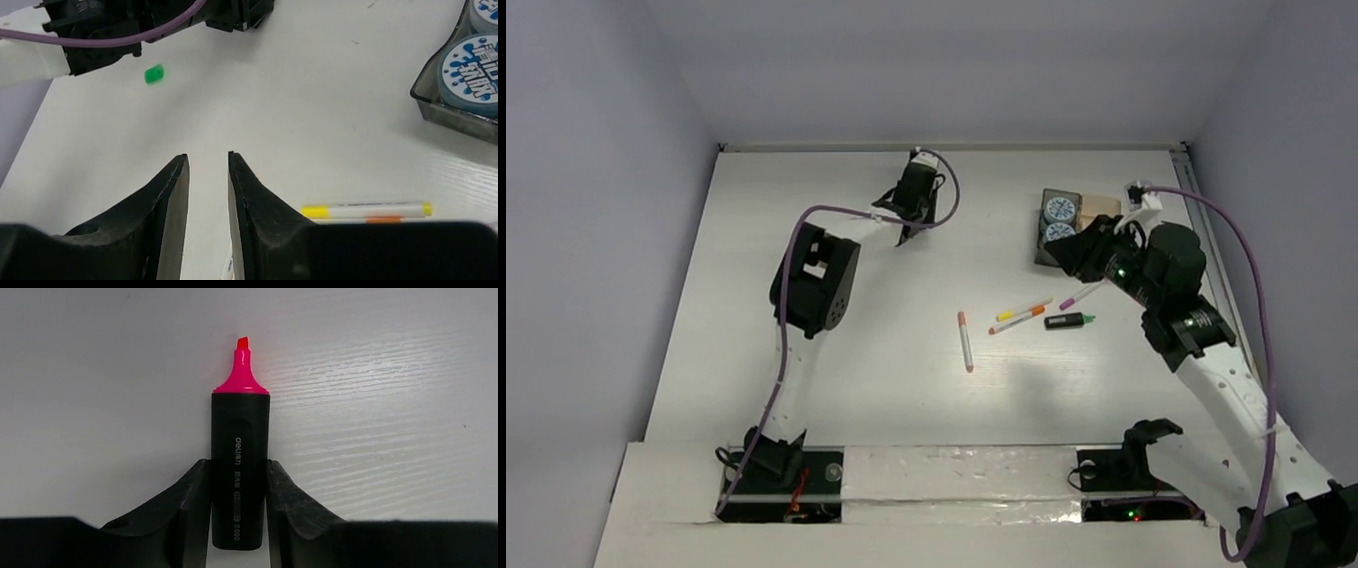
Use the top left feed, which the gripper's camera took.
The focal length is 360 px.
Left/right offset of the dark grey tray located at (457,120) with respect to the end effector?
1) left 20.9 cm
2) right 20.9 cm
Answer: 2
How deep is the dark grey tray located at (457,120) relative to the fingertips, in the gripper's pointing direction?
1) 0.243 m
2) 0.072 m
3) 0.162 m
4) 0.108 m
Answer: 4
